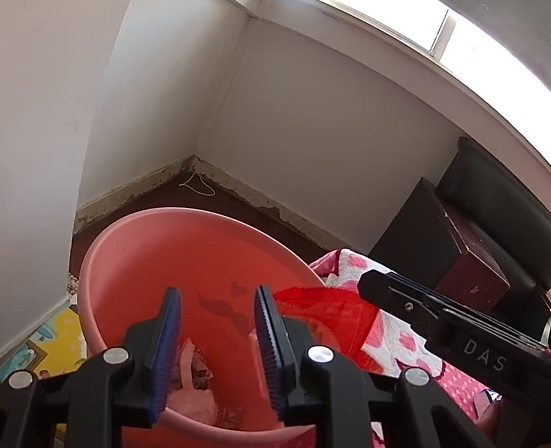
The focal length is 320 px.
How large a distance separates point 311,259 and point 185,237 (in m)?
1.14

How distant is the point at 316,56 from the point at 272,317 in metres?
1.33

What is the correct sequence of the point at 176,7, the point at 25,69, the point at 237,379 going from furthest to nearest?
1. the point at 176,7
2. the point at 237,379
3. the point at 25,69

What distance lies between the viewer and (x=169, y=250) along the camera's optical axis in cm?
31.2

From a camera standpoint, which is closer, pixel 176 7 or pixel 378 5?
pixel 176 7

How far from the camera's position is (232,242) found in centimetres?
33.6

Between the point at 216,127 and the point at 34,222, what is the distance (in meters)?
1.15

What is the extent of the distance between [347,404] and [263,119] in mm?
1406

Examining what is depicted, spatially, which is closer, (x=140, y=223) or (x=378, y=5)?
(x=140, y=223)

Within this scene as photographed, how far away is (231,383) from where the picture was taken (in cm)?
35.8

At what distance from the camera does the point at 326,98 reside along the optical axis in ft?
4.17

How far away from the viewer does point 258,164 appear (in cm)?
147.7

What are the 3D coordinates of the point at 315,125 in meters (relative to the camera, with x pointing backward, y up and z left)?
(-1.336, 0.419, -0.179)

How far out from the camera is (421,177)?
51.72 inches

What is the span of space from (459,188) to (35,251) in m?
1.32

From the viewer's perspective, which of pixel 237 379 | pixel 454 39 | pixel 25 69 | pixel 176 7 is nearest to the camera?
pixel 25 69

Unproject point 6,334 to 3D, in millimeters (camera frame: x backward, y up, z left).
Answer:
(-408, -212, 478)

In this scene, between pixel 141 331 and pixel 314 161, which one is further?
pixel 314 161

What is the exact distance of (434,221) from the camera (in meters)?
0.94

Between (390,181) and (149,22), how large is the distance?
44.30 inches

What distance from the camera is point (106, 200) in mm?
958

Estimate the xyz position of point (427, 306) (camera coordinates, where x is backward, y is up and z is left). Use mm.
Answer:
(-149, -42, -79)

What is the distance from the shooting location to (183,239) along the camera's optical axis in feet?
1.03
